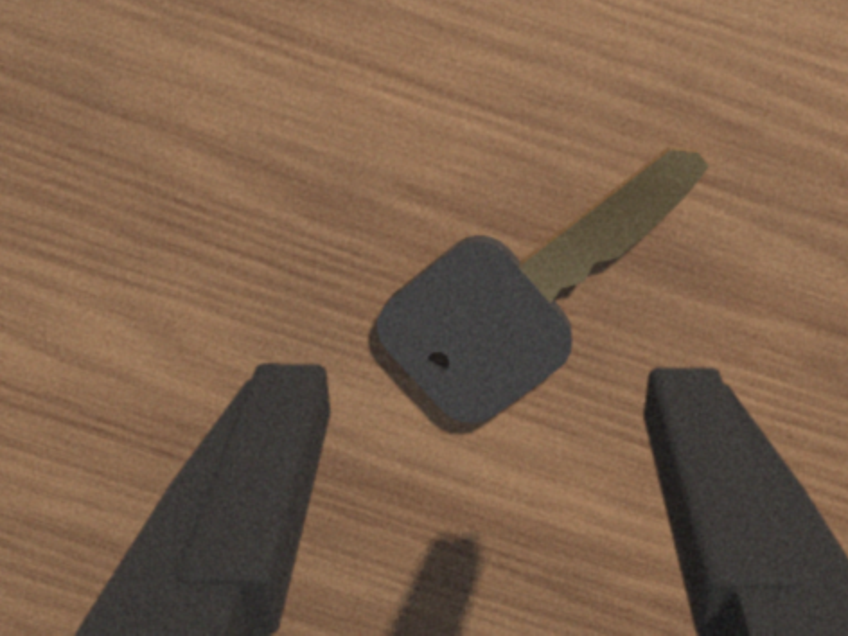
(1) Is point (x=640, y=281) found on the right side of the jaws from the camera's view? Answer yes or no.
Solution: yes
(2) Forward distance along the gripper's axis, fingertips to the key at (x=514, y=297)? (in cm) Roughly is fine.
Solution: about 4 centimetres
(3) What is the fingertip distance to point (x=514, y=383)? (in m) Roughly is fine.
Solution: about 0.05 metres
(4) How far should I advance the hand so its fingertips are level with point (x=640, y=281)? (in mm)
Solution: about 42 millimetres
